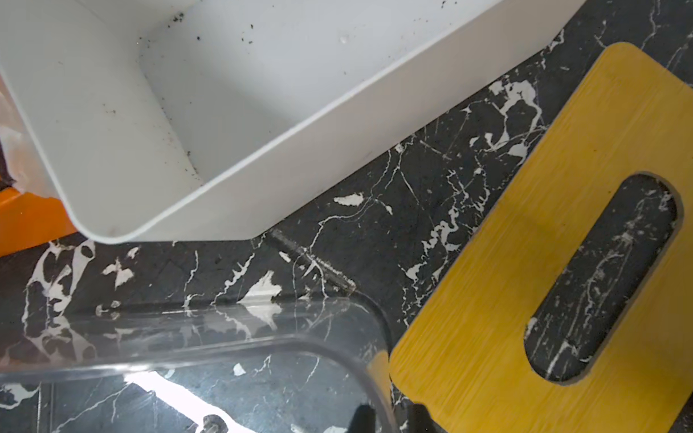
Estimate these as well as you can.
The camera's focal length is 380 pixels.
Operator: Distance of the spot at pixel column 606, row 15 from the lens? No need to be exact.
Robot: approx. 19 centimetres
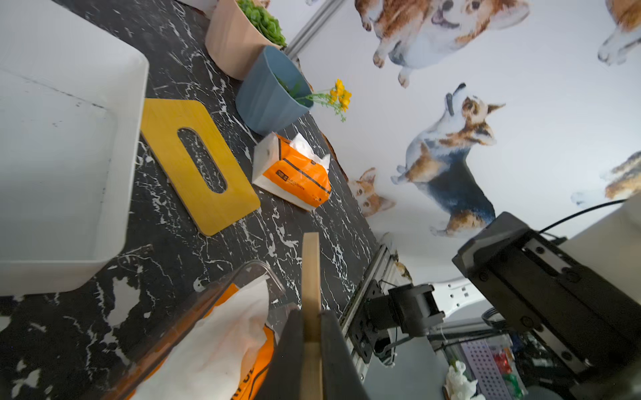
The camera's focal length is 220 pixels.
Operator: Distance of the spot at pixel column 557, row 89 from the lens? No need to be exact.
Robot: approx. 52 centimetres
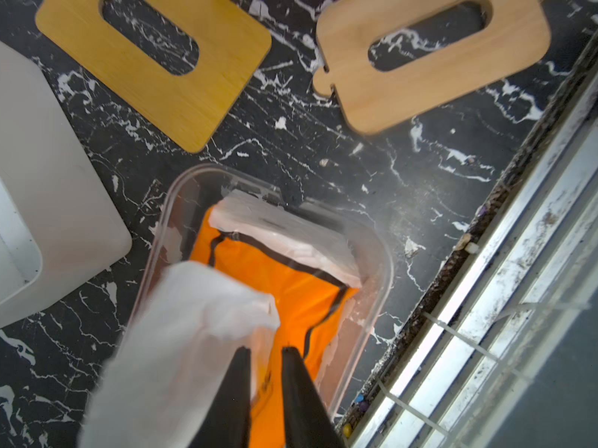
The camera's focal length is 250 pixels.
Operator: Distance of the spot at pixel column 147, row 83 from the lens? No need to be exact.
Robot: approx. 21 centimetres
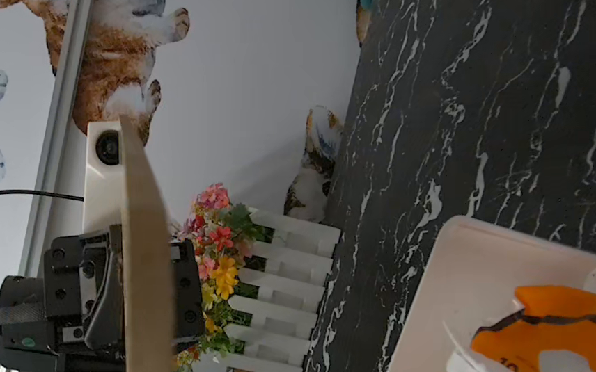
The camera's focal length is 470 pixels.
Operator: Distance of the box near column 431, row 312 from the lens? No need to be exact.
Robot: approx. 32 centimetres
